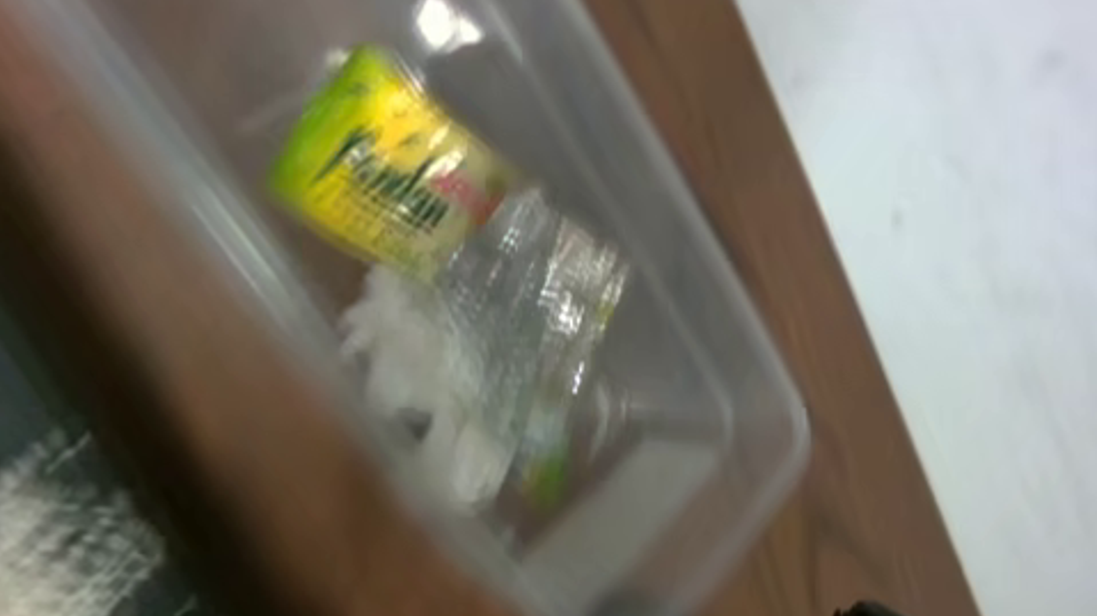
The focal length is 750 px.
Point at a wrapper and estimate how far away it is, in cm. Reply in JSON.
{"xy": [390, 186], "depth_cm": 24.8}
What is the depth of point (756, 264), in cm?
41.7
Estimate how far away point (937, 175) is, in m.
0.380
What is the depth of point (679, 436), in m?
0.333
